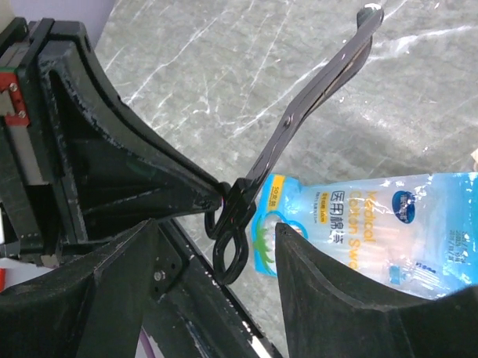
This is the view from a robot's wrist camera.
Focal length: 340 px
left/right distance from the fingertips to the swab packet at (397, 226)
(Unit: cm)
right 12.7cm
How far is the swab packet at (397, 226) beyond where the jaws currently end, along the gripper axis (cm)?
5.2cm
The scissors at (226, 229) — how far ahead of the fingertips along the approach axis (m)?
0.018m
